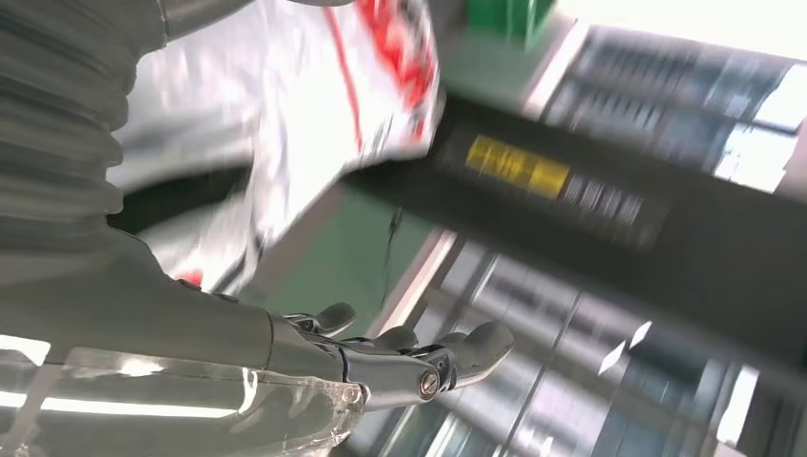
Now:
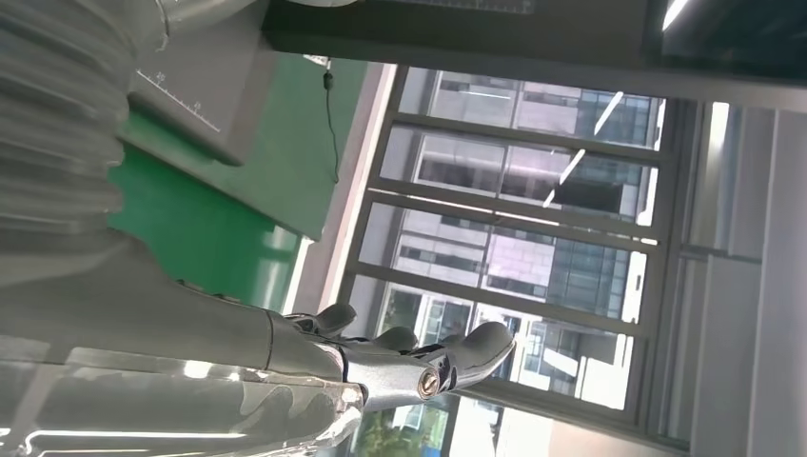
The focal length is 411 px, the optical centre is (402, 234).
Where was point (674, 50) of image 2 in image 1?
out of view
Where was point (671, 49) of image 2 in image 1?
out of view
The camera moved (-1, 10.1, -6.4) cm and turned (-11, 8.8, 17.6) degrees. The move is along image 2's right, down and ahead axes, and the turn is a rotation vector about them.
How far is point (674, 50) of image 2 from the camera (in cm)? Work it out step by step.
Same point in image 1: out of view, so can't triangulate
Depth ≈ 30.3 cm
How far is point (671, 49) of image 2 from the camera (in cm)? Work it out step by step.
Same point in image 1: out of view, so can't triangulate
Depth ≈ 30.3 cm
